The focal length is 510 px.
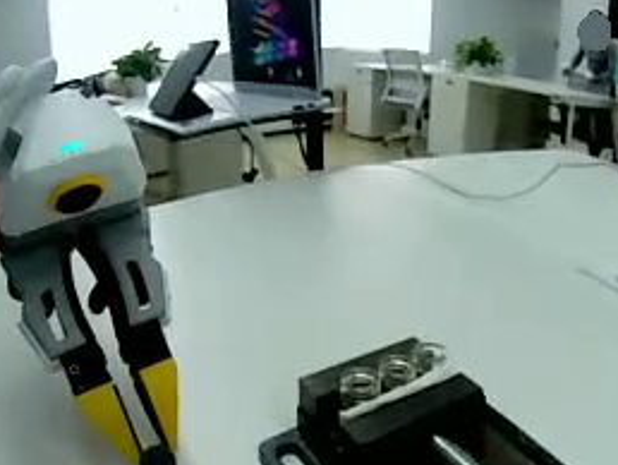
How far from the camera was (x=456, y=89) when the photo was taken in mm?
3490

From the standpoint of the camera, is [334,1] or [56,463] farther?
[334,1]

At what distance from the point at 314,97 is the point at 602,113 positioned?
348.3 cm

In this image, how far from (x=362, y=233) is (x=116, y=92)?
114.75 inches

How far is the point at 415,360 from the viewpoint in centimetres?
26.0

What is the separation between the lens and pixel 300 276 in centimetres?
47.3

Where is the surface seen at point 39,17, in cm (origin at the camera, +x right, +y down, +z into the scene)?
(-223.7, -192.3, 359.8)

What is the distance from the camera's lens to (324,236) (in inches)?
22.30

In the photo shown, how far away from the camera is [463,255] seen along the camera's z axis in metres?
0.513

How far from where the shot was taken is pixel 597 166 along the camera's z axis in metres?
0.959

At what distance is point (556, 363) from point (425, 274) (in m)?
0.163

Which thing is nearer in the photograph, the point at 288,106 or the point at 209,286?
the point at 209,286

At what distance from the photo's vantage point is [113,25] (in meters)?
3.883

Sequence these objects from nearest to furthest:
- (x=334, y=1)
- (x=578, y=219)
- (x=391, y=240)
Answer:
(x=391, y=240), (x=578, y=219), (x=334, y=1)

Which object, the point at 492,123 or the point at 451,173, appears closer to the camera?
the point at 451,173

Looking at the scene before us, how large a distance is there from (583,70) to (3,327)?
4.280 m

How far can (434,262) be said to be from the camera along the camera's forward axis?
0.496 meters

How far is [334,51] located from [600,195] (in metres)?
4.150

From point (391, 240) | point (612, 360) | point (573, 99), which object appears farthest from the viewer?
point (573, 99)

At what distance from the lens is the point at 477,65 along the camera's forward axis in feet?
12.142

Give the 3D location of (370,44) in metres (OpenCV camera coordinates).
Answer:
(0.540, -1.831, 4.648)

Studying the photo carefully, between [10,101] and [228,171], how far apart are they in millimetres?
2886

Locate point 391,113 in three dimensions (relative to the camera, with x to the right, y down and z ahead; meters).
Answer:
(0.703, -1.067, 4.393)
